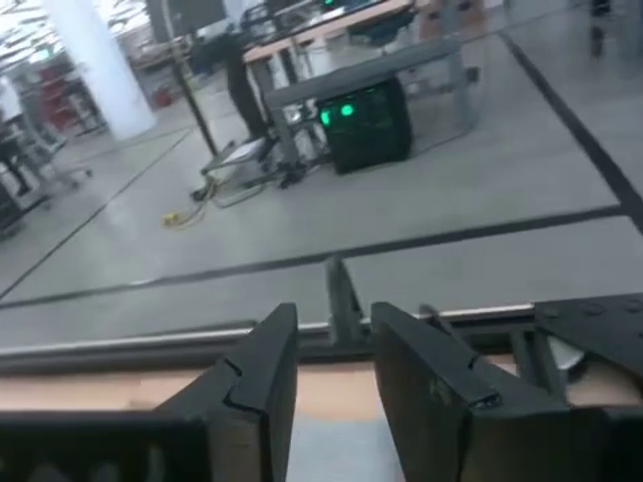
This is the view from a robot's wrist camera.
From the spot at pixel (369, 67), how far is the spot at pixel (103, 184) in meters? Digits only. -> 3.25
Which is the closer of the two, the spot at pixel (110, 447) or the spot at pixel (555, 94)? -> spot at pixel (110, 447)
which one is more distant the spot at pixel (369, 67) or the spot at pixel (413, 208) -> spot at pixel (369, 67)
